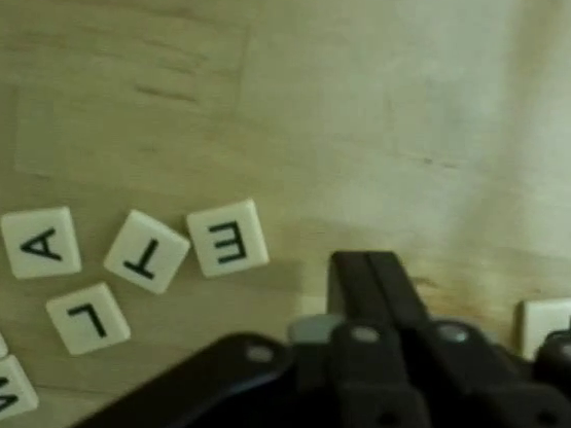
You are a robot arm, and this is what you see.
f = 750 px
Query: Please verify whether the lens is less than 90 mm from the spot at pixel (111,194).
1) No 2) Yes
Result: 1)
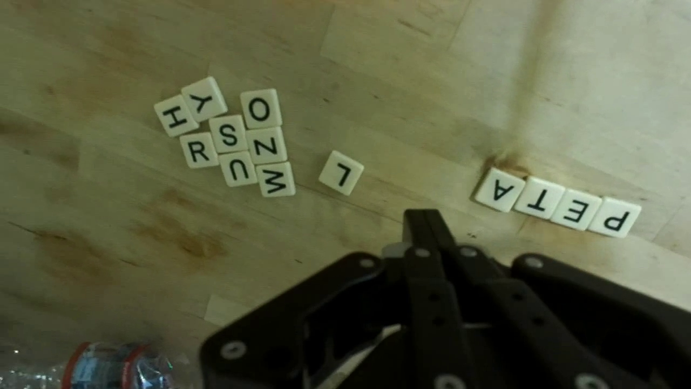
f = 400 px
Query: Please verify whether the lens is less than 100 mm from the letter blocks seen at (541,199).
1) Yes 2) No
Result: 2)
